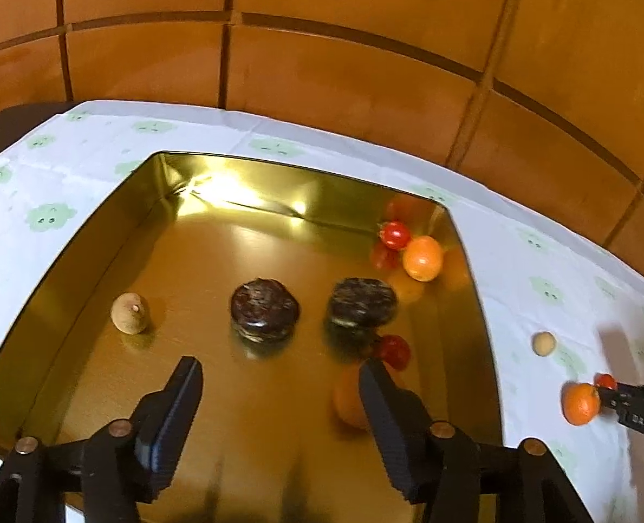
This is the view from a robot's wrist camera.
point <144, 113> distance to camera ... 43.7 centimeters.
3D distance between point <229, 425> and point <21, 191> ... 36.9 centimeters.
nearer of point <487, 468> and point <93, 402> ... Point <487, 468>.
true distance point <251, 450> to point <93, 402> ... 10.2 centimeters.
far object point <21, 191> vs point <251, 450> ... Point <21, 191>.
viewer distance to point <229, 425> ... 17.2 centimeters.
